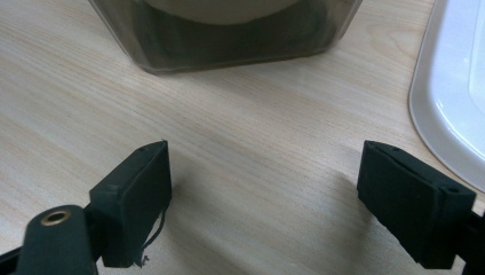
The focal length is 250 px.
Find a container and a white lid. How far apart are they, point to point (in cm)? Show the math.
Container: pixel (177, 34), depth ≈ 11.1 cm
White lid: pixel (446, 96), depth ≈ 11.0 cm
Gap across the image ≈ 12.3 cm
Depth gap = 11.1 - 11.0 = 0.1 cm
Total distance = sqrt(gap across the image^2 + depth gap^2) = sqrt(12.3^2 + 0.1^2) = 12.3 cm
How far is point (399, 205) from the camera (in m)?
0.069
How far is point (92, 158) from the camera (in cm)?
11.2
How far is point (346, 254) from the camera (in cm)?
9.1
